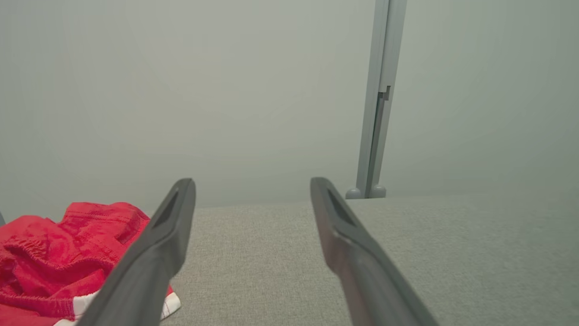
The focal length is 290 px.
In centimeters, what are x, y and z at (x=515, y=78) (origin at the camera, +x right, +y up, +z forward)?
(54.1, 20.2, 73.3)

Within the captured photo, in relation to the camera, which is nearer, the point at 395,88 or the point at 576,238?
the point at 576,238

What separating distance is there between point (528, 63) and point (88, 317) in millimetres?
940

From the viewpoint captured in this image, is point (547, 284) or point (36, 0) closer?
point (547, 284)

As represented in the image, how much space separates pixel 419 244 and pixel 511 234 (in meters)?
0.12

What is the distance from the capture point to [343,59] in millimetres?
647

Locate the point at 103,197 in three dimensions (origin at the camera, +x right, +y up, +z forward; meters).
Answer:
(-0.458, -0.086, 0.682)

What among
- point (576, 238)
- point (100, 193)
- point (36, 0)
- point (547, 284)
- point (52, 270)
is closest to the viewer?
point (52, 270)

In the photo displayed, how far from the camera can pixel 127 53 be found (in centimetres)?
56.3

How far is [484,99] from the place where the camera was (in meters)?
0.74

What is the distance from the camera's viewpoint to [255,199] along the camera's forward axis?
0.75 meters

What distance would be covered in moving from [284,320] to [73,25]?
649 mm

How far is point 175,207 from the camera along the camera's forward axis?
86 mm

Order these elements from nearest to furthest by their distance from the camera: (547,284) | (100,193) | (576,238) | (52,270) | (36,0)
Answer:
(52,270)
(547,284)
(576,238)
(36,0)
(100,193)

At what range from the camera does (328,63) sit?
2.116 ft

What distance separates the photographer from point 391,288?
0.07 m

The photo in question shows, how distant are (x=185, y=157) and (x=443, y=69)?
2.089ft

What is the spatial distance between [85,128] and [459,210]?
736 mm

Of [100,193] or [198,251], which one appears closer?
[198,251]

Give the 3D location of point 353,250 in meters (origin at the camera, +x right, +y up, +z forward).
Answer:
(0.015, -0.021, 0.075)

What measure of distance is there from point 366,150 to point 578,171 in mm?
642

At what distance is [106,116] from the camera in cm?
60.8

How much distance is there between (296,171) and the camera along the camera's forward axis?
0.74 m
